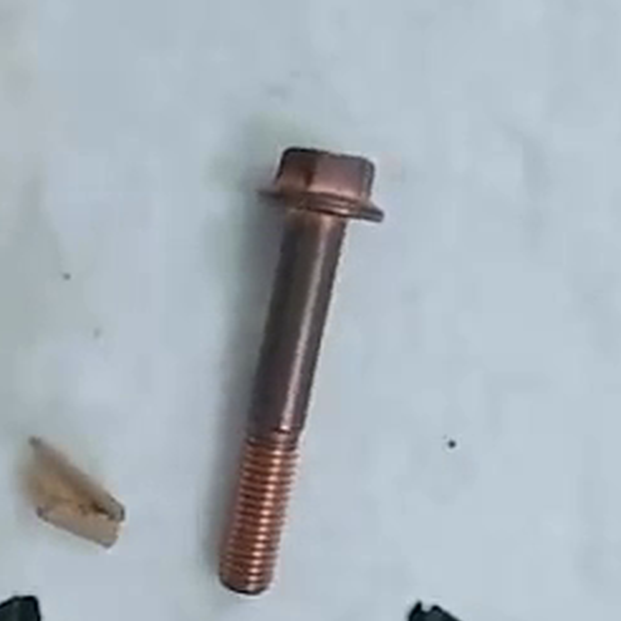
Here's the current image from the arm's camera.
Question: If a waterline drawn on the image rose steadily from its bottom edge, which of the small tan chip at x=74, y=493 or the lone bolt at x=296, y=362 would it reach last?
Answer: The lone bolt.

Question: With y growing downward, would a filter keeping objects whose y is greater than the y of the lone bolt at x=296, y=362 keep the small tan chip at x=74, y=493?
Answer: Yes.

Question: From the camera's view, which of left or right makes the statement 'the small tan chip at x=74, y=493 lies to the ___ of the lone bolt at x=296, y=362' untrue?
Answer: Right.

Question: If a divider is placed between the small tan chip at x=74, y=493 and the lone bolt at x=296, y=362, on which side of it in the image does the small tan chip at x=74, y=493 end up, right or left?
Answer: Left.

